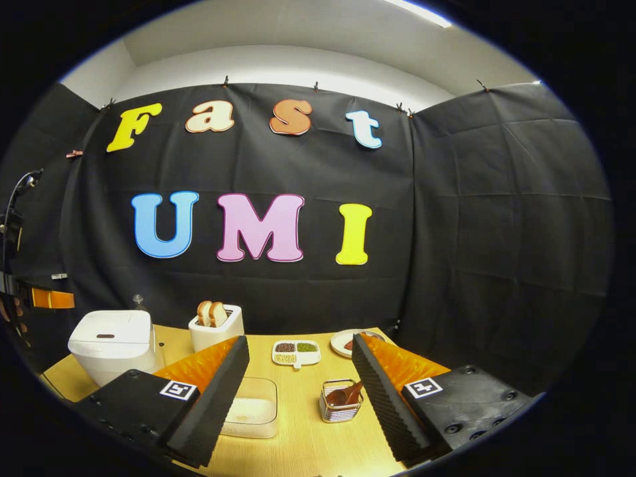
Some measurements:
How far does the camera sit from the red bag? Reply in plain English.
I don't see a red bag.

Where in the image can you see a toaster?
<215, 334>

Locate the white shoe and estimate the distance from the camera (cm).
I can't tell, because I don't see any white shoe.

